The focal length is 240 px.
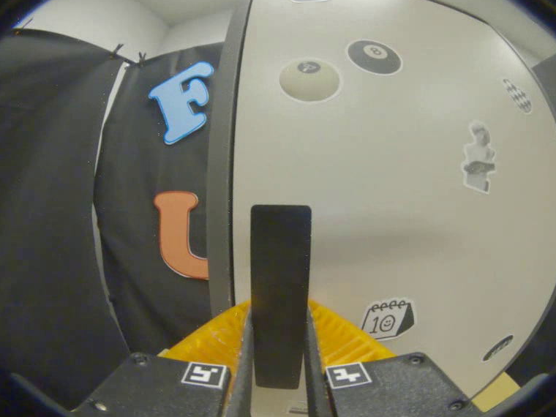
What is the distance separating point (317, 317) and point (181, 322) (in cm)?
89.5

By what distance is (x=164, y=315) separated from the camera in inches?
31.05

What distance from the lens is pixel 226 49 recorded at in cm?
15.6

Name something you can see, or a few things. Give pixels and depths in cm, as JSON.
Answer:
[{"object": "pale shoe cabinet door", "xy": [400, 222], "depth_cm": 14.0}, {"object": "upright black handle", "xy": [279, 258], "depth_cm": 11.4}]

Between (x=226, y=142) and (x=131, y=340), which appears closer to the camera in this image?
(x=226, y=142)

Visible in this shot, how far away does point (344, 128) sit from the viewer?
14.8cm

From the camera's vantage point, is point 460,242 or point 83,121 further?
point 83,121

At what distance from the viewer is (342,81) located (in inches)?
5.88

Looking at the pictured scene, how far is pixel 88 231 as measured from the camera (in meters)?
0.770

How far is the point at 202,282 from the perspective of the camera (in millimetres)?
798

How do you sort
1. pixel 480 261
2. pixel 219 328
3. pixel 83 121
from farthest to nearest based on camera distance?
pixel 83 121 > pixel 480 261 > pixel 219 328

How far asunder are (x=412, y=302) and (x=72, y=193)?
1.082 meters

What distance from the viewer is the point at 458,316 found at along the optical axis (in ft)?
0.450

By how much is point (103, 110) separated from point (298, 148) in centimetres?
112.7

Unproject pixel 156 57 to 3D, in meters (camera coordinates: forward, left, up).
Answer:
(0.848, 0.599, 0.874)

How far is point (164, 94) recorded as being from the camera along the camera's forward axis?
2.733 ft

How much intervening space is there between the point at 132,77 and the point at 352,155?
1.264 m

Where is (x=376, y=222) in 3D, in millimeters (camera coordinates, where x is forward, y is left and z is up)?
(141, -61, -9)
